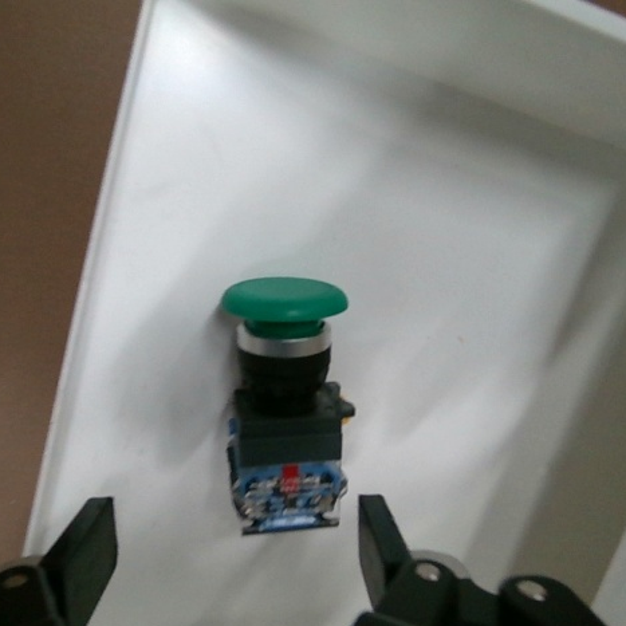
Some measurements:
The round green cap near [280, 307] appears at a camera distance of 18.6 cm.
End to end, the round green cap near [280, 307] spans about 4.5 cm.
